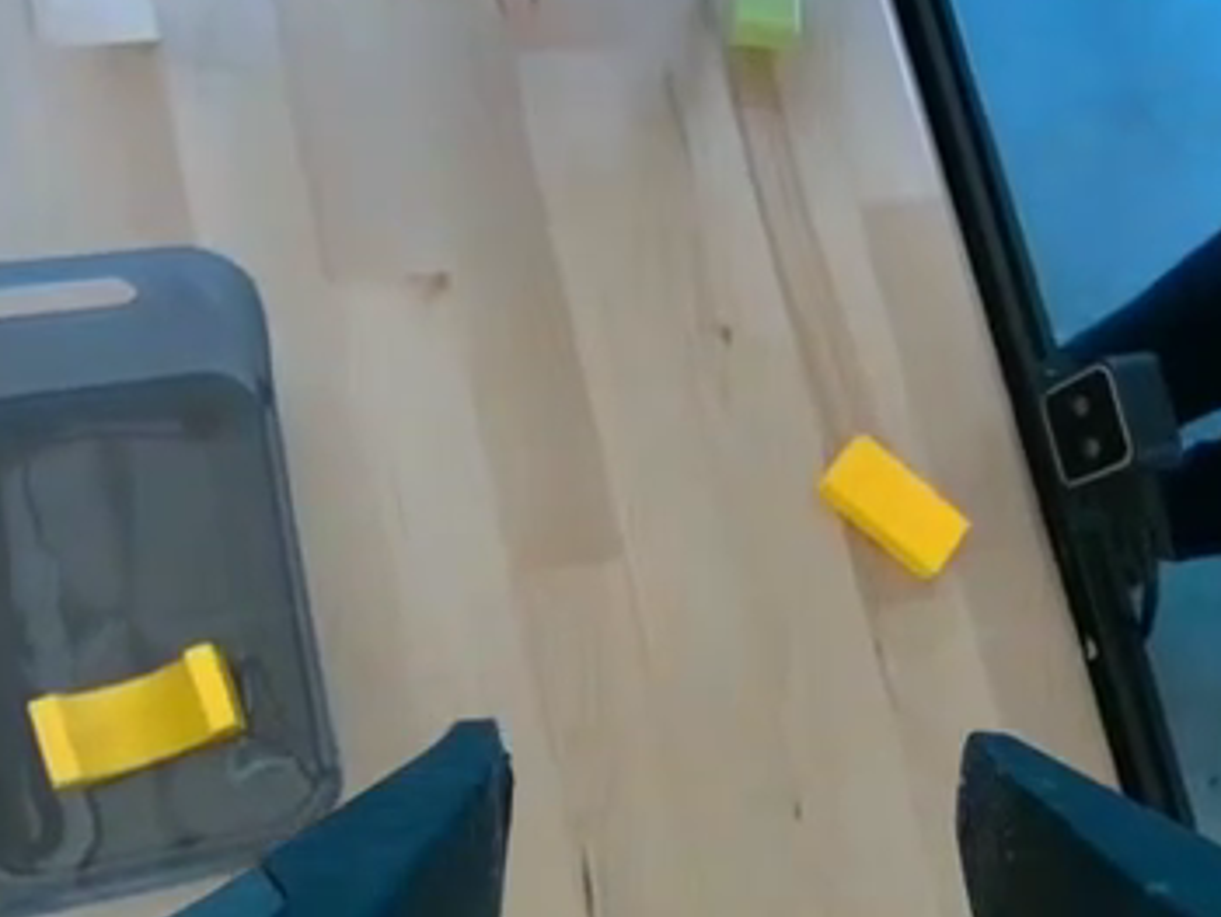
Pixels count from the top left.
The picture puts the yellow arch block at (x=123, y=726) at a depth of 39.1 cm.
The real width of the yellow arch block at (x=123, y=726) is roughly 3.2 cm.
The object referred to as the yellow arch block at (x=123, y=726) is roughly 6.4 cm long.
